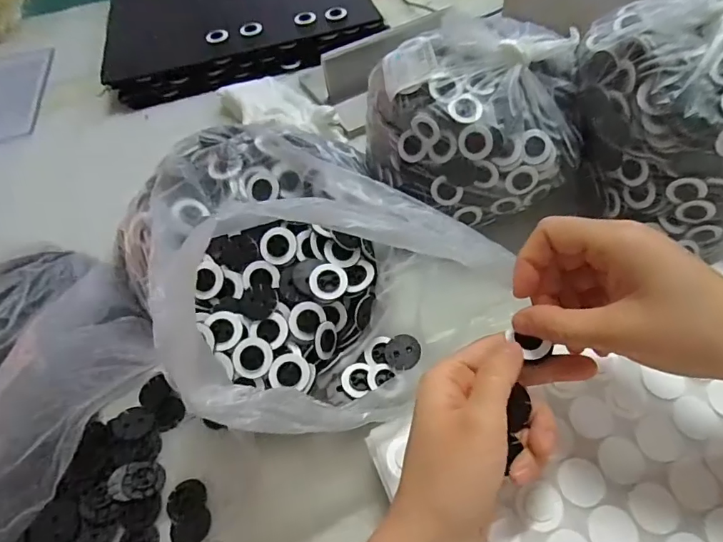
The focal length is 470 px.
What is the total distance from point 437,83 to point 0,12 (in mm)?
851

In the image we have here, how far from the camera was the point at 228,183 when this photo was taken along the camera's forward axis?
1.214 ft

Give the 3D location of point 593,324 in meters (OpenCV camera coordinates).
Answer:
(0.118, 0.027, 0.232)

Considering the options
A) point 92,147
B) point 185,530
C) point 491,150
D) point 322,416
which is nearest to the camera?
point 322,416

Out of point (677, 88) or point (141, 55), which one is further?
point (141, 55)

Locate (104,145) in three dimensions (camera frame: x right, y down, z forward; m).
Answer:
(-0.311, -0.154, 0.607)

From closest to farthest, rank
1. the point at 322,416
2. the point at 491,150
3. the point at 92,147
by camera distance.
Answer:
the point at 322,416, the point at 491,150, the point at 92,147

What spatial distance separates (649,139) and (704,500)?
24.1 cm

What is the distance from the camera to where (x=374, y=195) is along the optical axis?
12.86 inches

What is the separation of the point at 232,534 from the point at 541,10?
0.64 m

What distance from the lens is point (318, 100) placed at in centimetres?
58.2

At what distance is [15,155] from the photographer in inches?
23.97

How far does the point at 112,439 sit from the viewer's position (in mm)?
364

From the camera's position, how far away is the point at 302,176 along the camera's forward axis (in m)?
0.35

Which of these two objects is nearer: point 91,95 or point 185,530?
point 185,530

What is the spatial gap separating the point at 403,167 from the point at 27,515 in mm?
338

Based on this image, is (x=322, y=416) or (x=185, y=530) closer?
(x=322, y=416)

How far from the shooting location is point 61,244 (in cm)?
48.6

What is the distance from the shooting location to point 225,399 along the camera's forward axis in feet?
0.83

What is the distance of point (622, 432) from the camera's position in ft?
0.93

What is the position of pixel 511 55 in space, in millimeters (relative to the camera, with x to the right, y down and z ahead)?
(120, -172, 369)

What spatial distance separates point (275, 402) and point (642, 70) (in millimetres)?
331

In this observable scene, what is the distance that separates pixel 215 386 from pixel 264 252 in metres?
0.12
